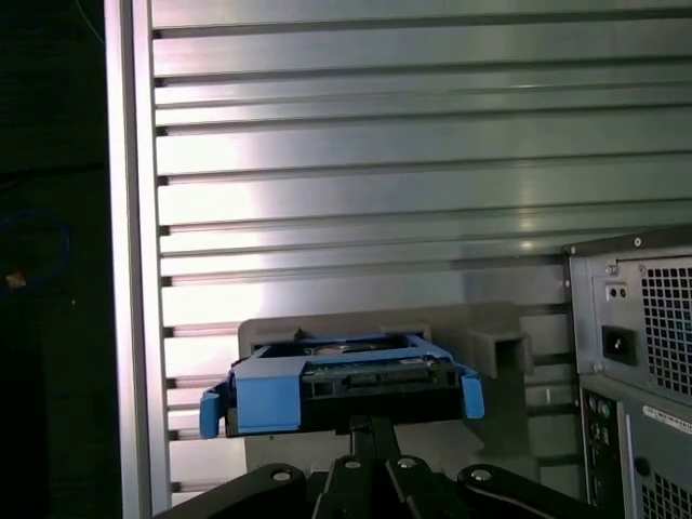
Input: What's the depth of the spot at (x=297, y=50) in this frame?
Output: 34.1 cm.
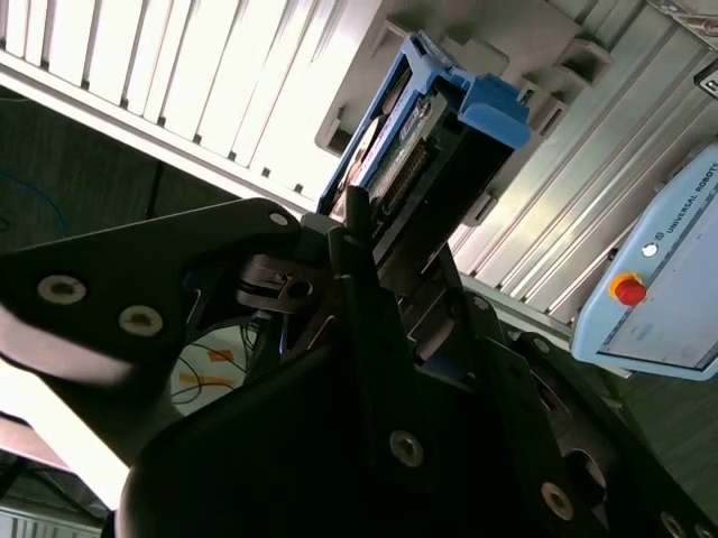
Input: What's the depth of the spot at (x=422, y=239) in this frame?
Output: 13.4 cm.
